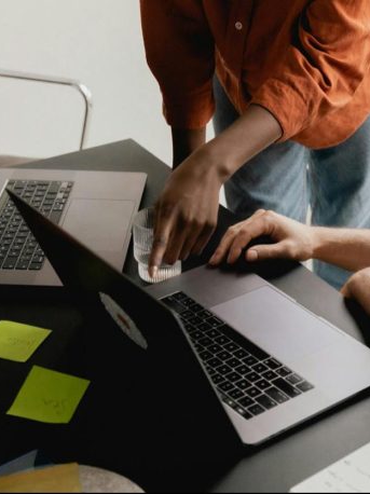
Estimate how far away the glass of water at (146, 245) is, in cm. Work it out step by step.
Endpoints: (137, 212), (172, 277)
Real span ≈ 12.5 cm
Span in the image = √((172 - 137)² + (277 - 212)²) = 74 px
Focal length ≈ 750 px
Depth = focal length × real span / span in the image = 750 × 12.5 / 74 = 126.7 cm
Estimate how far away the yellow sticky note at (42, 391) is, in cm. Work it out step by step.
Endpoints: (18, 389), (78, 406)
Real span ≈ 8.3 cm
Span in the image = √((78 - 18)² + (406 - 389)²) = 62 px
Depth = focal length × real span / span in the image = 750 × 8.3 / 62 = 100.4 cm
